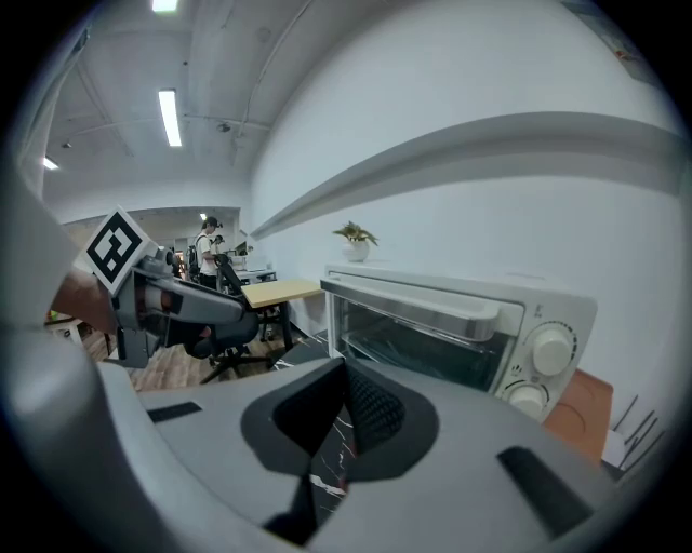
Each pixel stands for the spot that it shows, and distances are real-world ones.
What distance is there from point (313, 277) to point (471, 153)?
1429mm

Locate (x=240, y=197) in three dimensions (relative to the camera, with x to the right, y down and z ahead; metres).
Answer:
(-2.474, -1.845, 3.094)

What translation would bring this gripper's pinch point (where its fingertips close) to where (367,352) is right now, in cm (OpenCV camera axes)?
(4.4, 10.3, 21.2)

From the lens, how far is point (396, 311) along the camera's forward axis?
17.2 cm

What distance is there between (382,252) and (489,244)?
0.526m

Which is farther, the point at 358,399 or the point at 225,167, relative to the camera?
the point at 225,167

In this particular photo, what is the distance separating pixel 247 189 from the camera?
315.0 cm

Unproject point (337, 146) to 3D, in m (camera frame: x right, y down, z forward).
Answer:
(-0.069, -0.812, 0.843)

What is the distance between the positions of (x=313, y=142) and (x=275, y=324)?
2.216 metres

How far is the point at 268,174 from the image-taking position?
191.0cm

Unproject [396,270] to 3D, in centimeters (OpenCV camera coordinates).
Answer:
(6.5, -1.0, 22.0)

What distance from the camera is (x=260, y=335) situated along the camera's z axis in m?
1.853

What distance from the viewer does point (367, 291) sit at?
0.211 metres

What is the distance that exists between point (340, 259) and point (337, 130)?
886 millimetres

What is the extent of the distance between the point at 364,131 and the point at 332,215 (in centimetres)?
62.7

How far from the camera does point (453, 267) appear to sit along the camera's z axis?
62.2cm

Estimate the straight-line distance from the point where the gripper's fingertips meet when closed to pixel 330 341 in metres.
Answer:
0.313

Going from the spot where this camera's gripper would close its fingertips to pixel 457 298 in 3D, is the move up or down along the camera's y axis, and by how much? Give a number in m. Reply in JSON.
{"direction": "up", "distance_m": 0.031}

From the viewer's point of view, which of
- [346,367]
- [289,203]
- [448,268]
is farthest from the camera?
[289,203]

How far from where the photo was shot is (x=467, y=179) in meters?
0.520

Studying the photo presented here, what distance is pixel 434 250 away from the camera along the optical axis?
0.678 m

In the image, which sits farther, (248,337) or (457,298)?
(248,337)

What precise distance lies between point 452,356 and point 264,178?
112.86 inches

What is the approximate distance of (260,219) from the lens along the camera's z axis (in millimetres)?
2366

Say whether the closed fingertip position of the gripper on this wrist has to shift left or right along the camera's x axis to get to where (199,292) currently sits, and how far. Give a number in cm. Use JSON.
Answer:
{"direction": "left", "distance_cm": 15.0}

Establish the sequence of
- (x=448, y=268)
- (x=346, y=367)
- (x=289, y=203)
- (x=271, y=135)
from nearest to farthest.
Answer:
(x=346, y=367) → (x=448, y=268) → (x=289, y=203) → (x=271, y=135)

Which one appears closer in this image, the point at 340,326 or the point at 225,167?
the point at 340,326
